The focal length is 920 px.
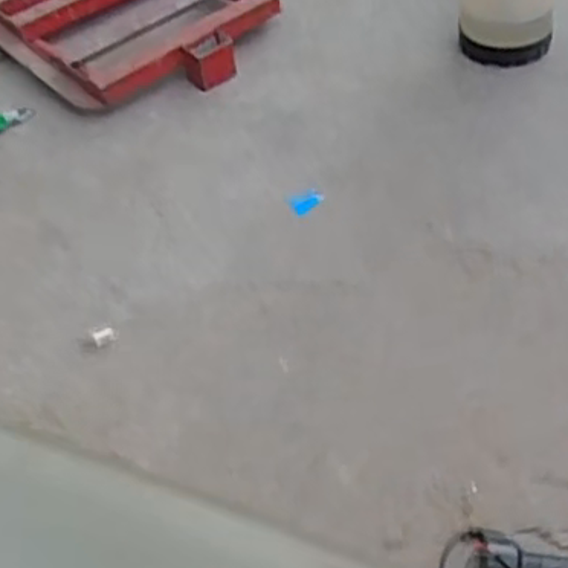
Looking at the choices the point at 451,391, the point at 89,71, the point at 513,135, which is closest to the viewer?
the point at 451,391

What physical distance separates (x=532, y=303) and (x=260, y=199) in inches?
13.69

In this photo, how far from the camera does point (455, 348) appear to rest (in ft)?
2.956

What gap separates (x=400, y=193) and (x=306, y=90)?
276 millimetres

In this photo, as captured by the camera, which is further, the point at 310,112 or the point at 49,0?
the point at 49,0

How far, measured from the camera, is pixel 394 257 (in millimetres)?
1001

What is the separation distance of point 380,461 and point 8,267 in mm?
490

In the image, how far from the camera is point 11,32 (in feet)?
4.367

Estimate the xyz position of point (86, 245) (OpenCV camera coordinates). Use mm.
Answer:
(-219, -44, 1054)

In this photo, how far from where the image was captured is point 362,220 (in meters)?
1.046

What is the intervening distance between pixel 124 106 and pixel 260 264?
1.214 feet

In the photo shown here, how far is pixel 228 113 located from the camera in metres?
1.235

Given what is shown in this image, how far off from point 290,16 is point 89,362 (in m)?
0.644

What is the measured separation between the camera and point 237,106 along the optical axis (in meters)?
1.249

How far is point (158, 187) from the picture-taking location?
3.641 ft

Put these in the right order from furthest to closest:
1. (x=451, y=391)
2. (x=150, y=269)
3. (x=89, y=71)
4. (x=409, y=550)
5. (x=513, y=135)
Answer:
(x=89, y=71) > (x=513, y=135) > (x=150, y=269) > (x=451, y=391) > (x=409, y=550)

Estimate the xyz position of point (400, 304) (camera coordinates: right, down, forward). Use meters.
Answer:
(0.121, 0.021, 0.945)

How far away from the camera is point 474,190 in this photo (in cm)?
107.4

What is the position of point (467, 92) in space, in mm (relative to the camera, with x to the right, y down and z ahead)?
(248, -259, 1219)

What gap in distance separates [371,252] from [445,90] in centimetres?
35.3

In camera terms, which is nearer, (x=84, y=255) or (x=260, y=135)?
(x=84, y=255)

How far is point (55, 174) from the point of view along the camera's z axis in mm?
1150

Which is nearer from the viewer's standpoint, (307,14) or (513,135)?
(513,135)
